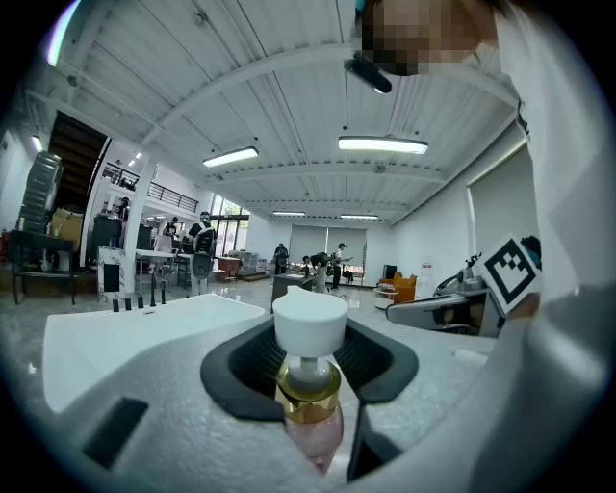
What is the distance between the camera and the spot at pixel 388,172?
approximately 7.8 feet

the spot at pixel 428,148 further from lens than the spot at pixel 217,204
Yes or no?
no

What's the range from the camera to the spot at pixel 315,134?
approximately 6.4 feet

How far is the spot at pixel 428,148 located from the spot at pixel 350,285?
approximately 17.5 feet

